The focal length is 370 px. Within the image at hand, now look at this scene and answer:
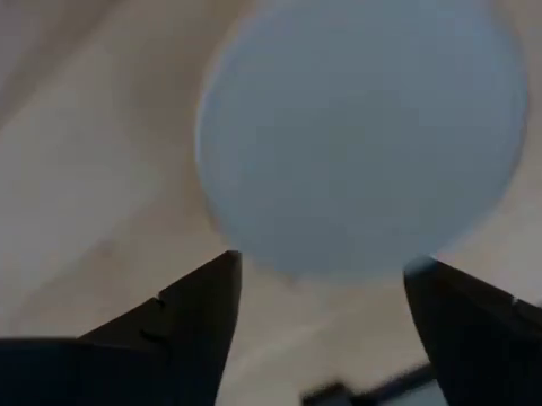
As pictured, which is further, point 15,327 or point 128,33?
point 15,327

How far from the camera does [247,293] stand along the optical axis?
0.474 feet

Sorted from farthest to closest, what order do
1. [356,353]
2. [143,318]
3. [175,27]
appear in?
[356,353]
[175,27]
[143,318]

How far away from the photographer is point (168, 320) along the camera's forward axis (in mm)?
65

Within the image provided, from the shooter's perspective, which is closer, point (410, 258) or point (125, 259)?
point (410, 258)

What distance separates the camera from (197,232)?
0.13 meters

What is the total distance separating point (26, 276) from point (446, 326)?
0.14m

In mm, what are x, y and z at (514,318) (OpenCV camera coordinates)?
(44, 21, 62)

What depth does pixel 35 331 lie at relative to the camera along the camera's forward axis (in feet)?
0.48

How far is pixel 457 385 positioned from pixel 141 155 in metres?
0.10

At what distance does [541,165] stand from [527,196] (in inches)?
0.50

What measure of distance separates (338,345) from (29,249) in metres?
0.13

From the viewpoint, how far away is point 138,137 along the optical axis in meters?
0.11

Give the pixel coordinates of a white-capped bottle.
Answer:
(361, 129)

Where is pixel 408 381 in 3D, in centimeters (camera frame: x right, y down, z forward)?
(7.2, 9.4, 18.5)

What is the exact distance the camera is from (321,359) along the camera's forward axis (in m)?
0.17

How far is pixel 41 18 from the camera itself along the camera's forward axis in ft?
0.30

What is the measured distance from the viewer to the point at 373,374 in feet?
0.59
